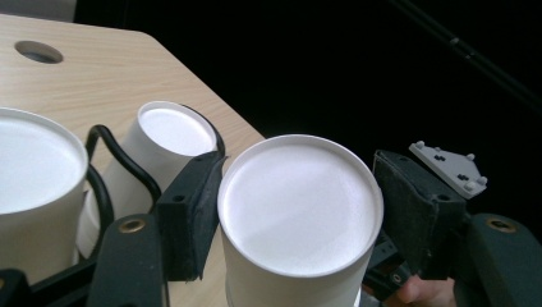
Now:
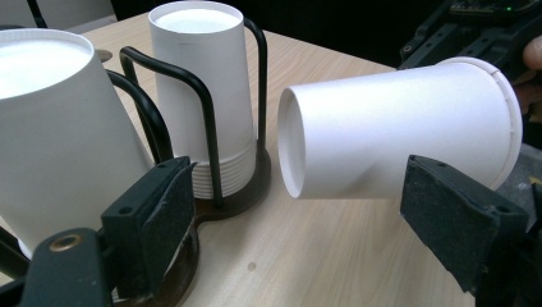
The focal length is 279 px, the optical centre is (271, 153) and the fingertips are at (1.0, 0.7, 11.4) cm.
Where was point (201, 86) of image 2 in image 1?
[156, 192]
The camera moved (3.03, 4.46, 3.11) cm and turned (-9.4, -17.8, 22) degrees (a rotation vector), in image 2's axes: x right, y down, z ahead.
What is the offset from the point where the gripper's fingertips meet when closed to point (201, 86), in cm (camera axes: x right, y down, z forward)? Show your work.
Same point in image 1: (156, 192)
Lens distortion: small
With the camera's turn undone = (156, 192) rotated by (9.4, 17.8, -22) degrees = (260, 167)
Parallax in y = 167 - 86 = 81 px
Pixels from centre = 167 - 153 = 14 px
Depth = (focal length × move down - pixels from centre × move ahead) / parallax = (279 × 4.46 - 14 × 3.11) / 81 = (1244.34 - 43.54) / 81 = 1200.8 / 81 = 14.8 cm
Right of the camera = (x - centre x) × depth / focal length = (201 - 271) × 14.8 / 279 = -3.7 cm
Down from the camera = (y - centre y) × depth / focal length = (86 - 153) × 14.8 / 279 = -3.6 cm
Offset = (right, down, depth) - fingertips = (-3.7, -3.6, 14.8) - (1.0, 0.7, 11.4) = (-4.7, -4.3, 3.4) cm
Is that point where the fingertips would close? no
